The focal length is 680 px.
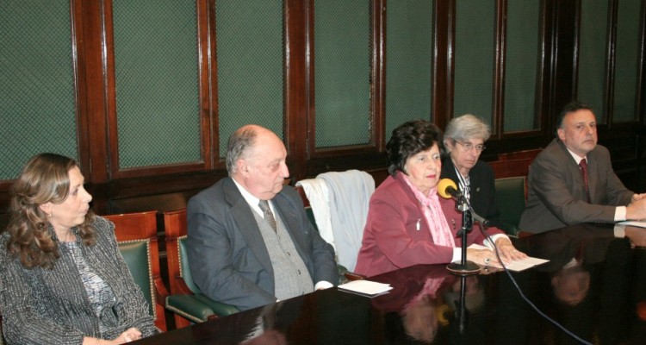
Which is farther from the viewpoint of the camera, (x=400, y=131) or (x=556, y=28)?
(x=556, y=28)

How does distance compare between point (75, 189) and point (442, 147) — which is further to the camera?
point (442, 147)

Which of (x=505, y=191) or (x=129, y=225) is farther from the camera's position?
(x=505, y=191)

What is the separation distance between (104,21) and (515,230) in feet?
8.54

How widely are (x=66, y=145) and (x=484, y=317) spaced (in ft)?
7.18

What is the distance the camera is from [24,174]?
2.36 meters

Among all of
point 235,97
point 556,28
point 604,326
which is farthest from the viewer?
point 556,28

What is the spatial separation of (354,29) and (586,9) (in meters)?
3.07

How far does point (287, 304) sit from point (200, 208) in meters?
0.72

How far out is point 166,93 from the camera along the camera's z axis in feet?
12.0

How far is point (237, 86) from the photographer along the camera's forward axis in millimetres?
3975

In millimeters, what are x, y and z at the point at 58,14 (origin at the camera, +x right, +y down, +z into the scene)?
(-1251, -747, 3227)

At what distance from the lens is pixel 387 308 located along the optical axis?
2.23m

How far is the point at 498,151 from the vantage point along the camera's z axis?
5.73m

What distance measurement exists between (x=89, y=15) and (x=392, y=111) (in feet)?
7.62

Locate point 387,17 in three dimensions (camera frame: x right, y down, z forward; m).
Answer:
(0.45, -1.08, 4.79)

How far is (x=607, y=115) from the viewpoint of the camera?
22.8ft

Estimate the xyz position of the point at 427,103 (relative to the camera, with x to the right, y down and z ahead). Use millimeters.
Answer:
(795, -520, 5188)

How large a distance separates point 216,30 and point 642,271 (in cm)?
248

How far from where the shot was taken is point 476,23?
17.9ft

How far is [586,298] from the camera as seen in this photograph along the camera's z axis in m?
2.36

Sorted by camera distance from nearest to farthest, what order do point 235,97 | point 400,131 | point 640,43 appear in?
point 400,131, point 235,97, point 640,43

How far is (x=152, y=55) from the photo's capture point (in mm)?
3584
